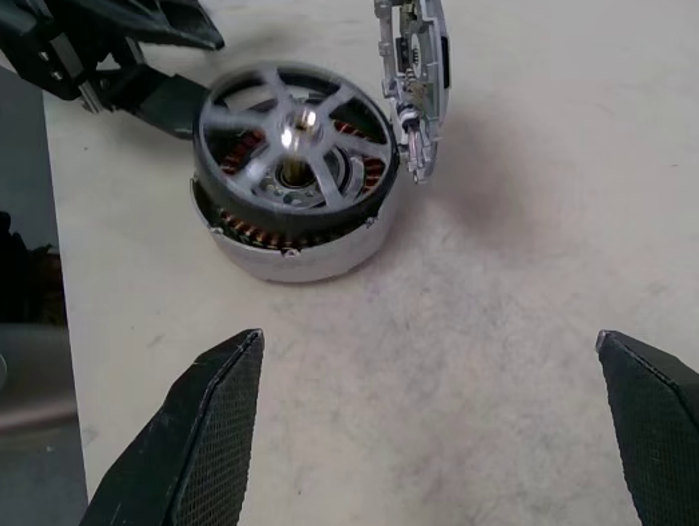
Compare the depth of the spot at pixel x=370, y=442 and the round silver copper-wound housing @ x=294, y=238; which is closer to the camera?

spot at pixel x=370, y=442

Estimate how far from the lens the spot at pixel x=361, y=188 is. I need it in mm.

220

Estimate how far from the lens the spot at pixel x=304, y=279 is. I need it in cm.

21.6

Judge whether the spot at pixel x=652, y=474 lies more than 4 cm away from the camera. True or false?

true

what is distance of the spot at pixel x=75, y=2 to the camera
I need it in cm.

19.4

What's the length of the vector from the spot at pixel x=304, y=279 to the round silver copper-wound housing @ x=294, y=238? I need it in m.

0.017

